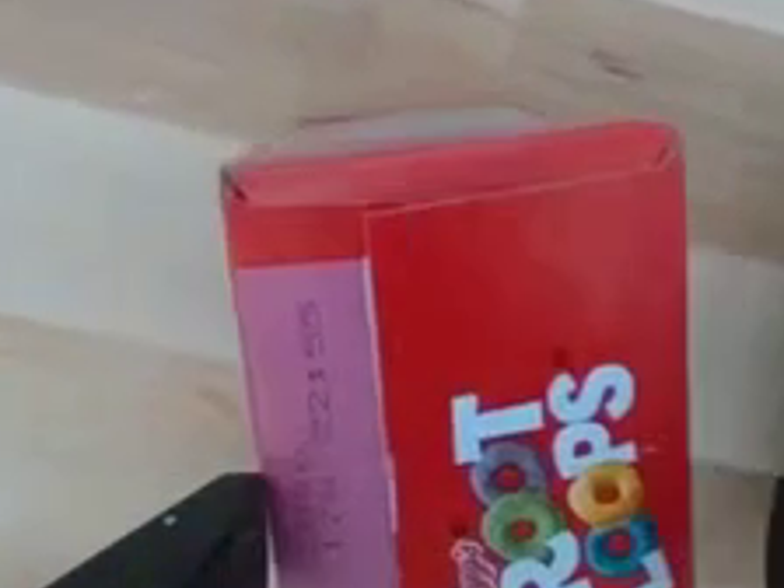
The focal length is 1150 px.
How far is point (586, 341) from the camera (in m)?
0.10
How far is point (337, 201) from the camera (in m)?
0.09
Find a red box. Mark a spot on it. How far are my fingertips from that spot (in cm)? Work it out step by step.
Where the fingertips would meet: at (530, 527), depth ≈ 10.9 cm
Red box: at (456, 243), depth ≈ 9.2 cm
Ahead = object depth − fingertip depth = 9.2 − 10.9 = -1.7 cm
Right of the fingertips ≈ -0.8 cm
Down from the fingertips ≈ -2.6 cm
Distance = √(ahead² + right² + down²) = √((-1.7)² + (-0.8)² + (-2.6)²) = 3.2 cm
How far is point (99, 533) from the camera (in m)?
0.22
